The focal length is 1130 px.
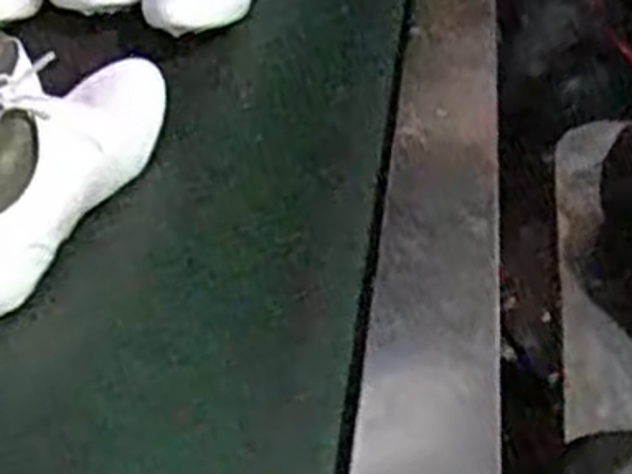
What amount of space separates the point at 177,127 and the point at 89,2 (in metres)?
0.21

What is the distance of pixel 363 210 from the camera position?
0.81 meters

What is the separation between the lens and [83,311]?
30.89 inches

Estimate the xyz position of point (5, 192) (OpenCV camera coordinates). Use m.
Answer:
(-0.203, -0.029, 0.760)

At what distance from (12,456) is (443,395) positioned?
31.9 centimetres

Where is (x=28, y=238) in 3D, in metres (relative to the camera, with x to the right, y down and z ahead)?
(-0.191, 0.001, 0.769)

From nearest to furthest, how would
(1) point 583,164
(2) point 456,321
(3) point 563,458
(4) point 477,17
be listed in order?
(3) point 563,458 → (2) point 456,321 → (1) point 583,164 → (4) point 477,17

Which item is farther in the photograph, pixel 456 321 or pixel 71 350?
pixel 71 350

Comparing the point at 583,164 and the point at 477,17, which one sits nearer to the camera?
the point at 583,164

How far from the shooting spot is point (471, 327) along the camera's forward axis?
68.9 centimetres

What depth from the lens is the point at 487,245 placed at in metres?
0.74

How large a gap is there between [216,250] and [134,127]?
0.15 m

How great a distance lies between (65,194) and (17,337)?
0.10m

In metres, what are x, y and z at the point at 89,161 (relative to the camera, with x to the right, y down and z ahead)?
(-0.165, -0.056, 0.844)

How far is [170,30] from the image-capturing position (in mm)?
1058

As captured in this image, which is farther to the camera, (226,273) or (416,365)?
(226,273)

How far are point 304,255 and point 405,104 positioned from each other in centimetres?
19.9

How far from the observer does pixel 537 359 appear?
0.70 metres

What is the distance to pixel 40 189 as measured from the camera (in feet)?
2.54

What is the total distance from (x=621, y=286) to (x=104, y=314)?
345 millimetres

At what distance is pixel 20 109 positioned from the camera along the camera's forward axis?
79.3 cm

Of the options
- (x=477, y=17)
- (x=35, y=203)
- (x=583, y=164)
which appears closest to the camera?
(x=35, y=203)

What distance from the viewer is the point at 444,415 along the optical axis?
2.102 feet
